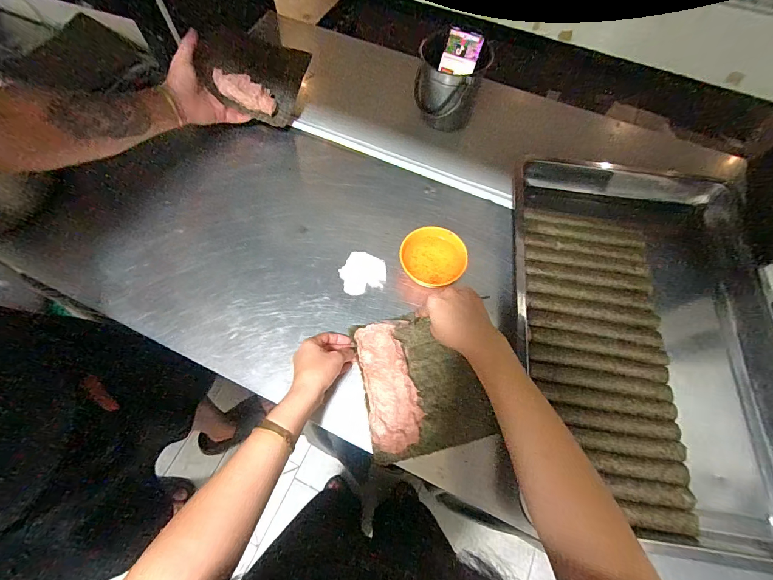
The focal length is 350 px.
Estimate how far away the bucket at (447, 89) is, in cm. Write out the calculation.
Edge pixels: (451, 27), (451, 132)
Actual size ≈ 21.2 cm
Size in pixels = 132 - 27 = 105 px
Distance = focal length · actual size / size in pixels = 350 · 21.2 / 105 = 70.7 cm
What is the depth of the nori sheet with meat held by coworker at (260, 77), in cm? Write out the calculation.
Edge pixels: (194, 53), (301, 87)
Actual size ≈ 22.0 cm
Size in pixels = √((301 - 194)² + (87 - 53)²) = 112 px
Distance = focal length · actual size / size in pixels = 350 · 22.0 / 112 = 68.8 cm
